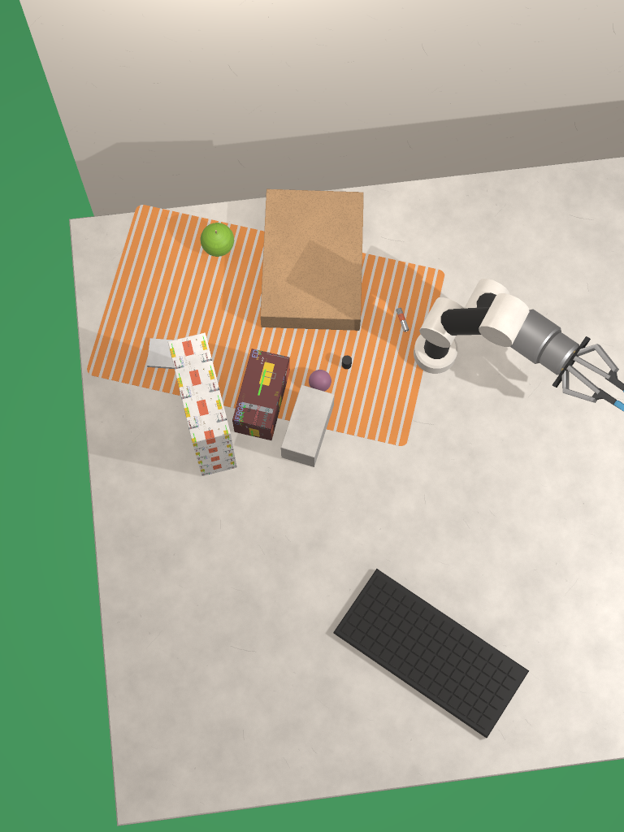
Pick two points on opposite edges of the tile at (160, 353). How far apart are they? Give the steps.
Physical size ≈ 5.4 cm
Opposite edges: (160, 368), (162, 338)
Size in the image = sqrt((162 - 160)^2 + (368 - 338)^2) = 30 px
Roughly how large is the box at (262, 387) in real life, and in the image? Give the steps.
Physical size ≈ 14.6 cm
Opposite edges: (250, 435), (271, 353)
Size in the image = sqrt((271 - 250)^2 + (435 - 353)^2) = 85 px
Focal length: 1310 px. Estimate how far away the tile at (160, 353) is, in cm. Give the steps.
Distance = focal length * physical size / size in the image = 1310 * 5.4 / 30 = 235.8 cm
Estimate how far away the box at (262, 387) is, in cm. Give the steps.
Distance = focal length * physical size / size in the image = 1310 * 14.6 / 85 = 225.0 cm
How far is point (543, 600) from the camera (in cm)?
220.2
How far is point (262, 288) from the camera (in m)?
2.311
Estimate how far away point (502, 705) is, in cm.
213.6
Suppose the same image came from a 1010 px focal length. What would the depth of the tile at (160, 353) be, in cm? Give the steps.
Distance = focal length * physical size / size in the image = 1010 * 5.4 / 30 = 181.8 cm
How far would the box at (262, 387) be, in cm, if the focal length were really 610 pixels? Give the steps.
Distance = focal length * physical size / size in the image = 610 * 14.6 / 85 = 104.8 cm
